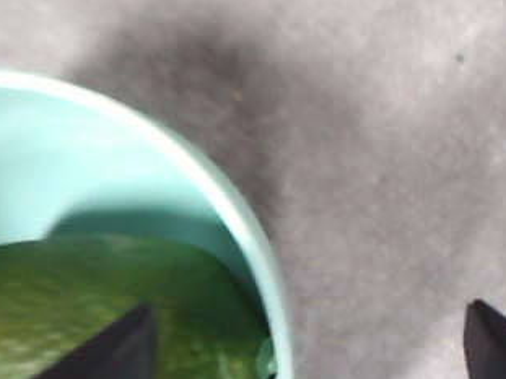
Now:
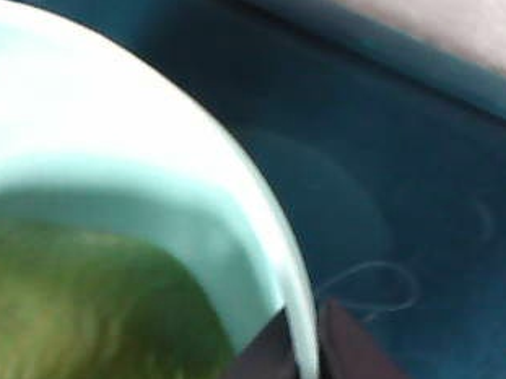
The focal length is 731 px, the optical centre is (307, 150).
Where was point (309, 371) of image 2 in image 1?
moved
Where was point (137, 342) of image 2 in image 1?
moved
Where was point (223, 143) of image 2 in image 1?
moved
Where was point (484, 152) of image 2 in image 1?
out of view
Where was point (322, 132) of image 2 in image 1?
out of view
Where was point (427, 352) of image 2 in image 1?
out of view
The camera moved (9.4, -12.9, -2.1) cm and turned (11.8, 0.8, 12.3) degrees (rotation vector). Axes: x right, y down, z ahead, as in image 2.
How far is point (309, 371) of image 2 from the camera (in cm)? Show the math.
Match in image 1: it moved, so can't triangulate
Estimated depth ≈ 10.1 cm
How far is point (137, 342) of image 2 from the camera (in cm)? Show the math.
Match in image 1: it moved, so can't triangulate
Estimated depth ≈ 12.0 cm
